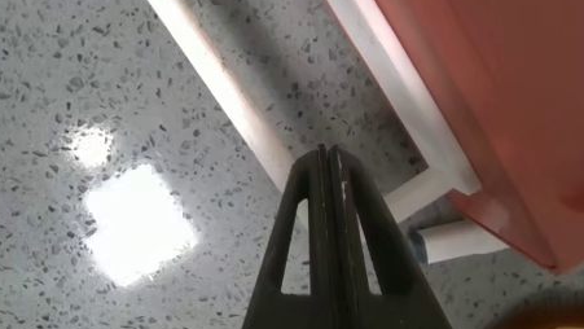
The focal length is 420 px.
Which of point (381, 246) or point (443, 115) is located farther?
point (443, 115)

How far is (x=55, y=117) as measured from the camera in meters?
0.17

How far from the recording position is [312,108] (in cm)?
18.0

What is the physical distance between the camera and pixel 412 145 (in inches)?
7.24

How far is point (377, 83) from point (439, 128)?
0.199ft

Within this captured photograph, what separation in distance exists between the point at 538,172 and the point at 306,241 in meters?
0.10

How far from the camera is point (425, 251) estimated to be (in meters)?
0.18

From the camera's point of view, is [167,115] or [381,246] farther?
[167,115]

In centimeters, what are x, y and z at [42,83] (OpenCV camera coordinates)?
(-10.2, -3.3, 17.2)

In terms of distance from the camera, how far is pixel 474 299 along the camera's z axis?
0.646 ft

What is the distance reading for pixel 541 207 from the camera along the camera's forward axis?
107mm

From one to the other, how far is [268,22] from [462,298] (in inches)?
6.04

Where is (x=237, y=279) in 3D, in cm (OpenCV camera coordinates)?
(-2.5, 5.2, 18.9)

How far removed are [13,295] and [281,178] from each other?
0.14 m

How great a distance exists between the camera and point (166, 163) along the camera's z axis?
0.18 meters

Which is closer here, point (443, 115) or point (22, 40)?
point (443, 115)

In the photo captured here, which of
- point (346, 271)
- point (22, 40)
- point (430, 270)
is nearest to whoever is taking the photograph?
point (346, 271)

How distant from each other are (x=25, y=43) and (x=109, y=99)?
0.127ft

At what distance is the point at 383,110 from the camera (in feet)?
0.59

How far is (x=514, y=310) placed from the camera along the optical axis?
0.20 m

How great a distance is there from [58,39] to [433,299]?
0.17m

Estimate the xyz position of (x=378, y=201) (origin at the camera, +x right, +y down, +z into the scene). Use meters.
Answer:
(0.021, 0.009, 0.102)

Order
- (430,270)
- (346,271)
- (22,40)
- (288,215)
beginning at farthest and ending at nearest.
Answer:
1. (430,270)
2. (22,40)
3. (288,215)
4. (346,271)
